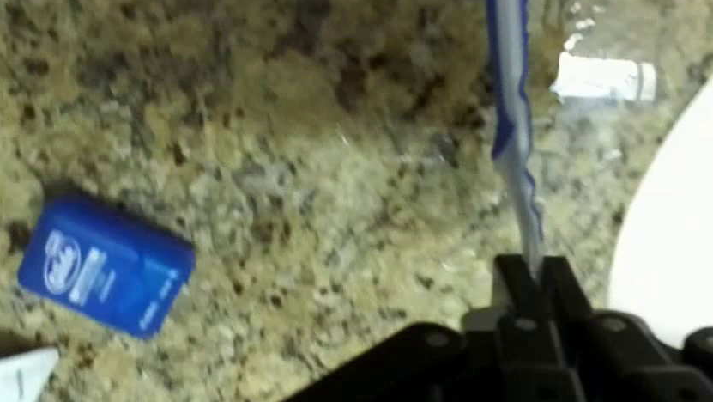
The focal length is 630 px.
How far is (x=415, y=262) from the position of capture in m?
0.240

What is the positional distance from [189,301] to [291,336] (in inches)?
1.66

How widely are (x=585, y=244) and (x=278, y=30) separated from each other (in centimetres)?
13.4

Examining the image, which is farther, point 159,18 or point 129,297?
point 129,297

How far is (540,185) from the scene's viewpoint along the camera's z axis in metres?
0.222

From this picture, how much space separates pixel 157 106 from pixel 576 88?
0.453 ft

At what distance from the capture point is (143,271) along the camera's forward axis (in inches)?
8.94

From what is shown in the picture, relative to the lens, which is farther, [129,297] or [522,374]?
[129,297]

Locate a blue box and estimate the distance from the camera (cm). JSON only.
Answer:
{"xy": [105, 264], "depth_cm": 22.5}

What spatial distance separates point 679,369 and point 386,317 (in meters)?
0.161

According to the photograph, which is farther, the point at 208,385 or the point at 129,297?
the point at 208,385

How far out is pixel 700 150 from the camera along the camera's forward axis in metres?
0.214

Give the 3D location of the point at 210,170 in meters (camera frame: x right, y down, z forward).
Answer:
(-0.050, -0.010, 0.227)

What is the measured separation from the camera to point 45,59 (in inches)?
8.34

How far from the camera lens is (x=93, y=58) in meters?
0.211

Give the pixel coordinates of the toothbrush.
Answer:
(509, 25)

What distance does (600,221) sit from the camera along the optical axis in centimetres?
22.6

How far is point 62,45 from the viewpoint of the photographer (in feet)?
0.688

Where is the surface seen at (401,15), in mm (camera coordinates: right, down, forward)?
(14, -57, 198)
